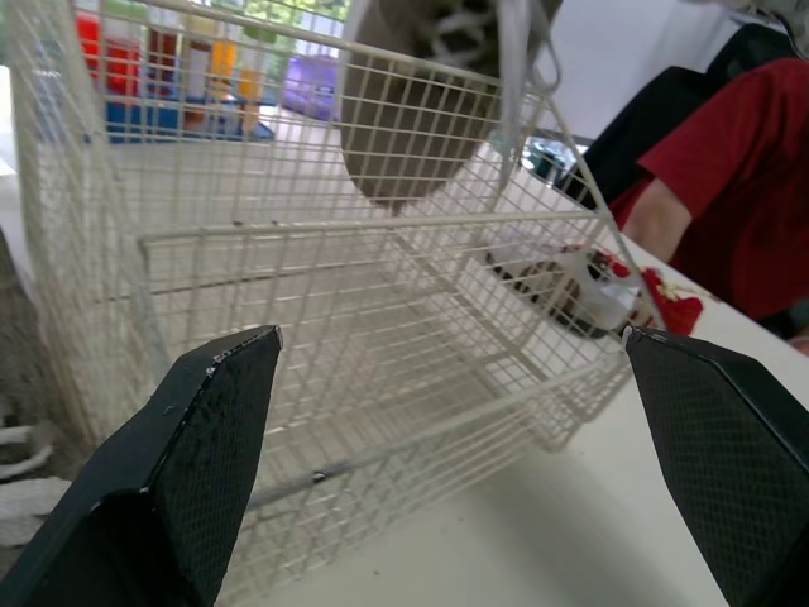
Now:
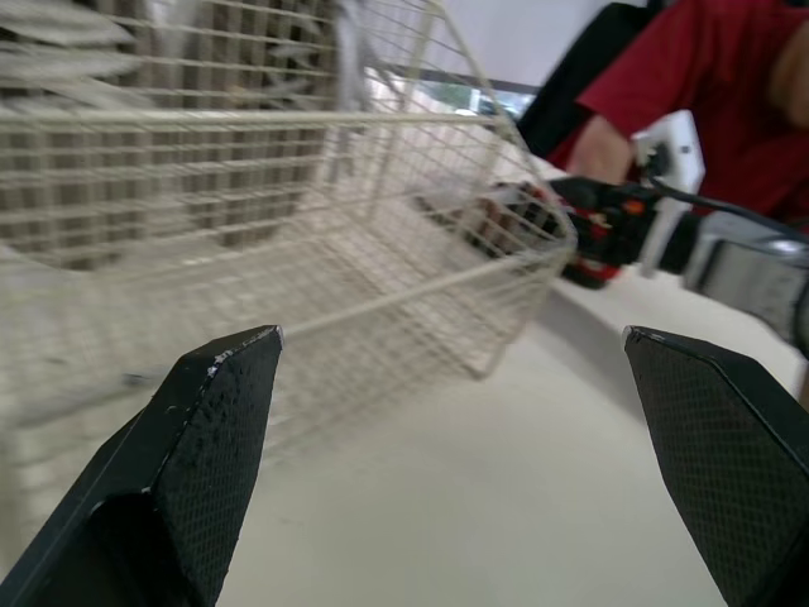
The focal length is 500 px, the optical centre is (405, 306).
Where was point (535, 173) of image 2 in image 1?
[631, 265]
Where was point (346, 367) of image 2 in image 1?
[439, 434]
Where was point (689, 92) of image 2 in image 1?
[751, 164]
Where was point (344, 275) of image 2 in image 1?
[430, 338]
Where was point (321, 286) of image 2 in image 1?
[410, 349]
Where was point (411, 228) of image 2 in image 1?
[488, 293]
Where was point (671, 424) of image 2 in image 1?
on the gripper
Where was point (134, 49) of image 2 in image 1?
moved
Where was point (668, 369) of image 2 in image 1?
on the gripper
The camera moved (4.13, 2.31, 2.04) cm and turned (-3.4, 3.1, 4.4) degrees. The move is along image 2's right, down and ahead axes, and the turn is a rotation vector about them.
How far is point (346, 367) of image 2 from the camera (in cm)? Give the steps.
Match in image 1: (439, 434)
Lens distortion: small
Without the rotation = (439, 434) rotated by (3.4, -3.1, -4.4) degrees = (420, 401)
Disparity in x = 420 - 346 = 74 px
Pixels from centre = 420 - 405 = 15 px
Depth = (focal length * move right - pixels from centre * move ahead) / disparity = (500 * 4.13 - 15 * 2.04) / 74 = (2065 - 30.6) / 74 = 2034.4 / 74 = 27.5 cm
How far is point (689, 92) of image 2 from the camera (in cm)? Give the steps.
Match in image 1: (751, 164)
Lens distortion: small
Without the rotation = (751, 164) rotated by (3.4, -3.1, -4.4) degrees = (706, 112)
Disparity in y = 112 - 92 = 20 px
Pixels from centre = 112 - 306 = -194 px
Depth = (focal length * move down - pixels from centre * move ahead) / disparity = (500 * 2.31 - (-194) * 2.04) / 20 = (1155 - (-395.76)) / 20 = 1550.76 / 20 = 77.5 cm
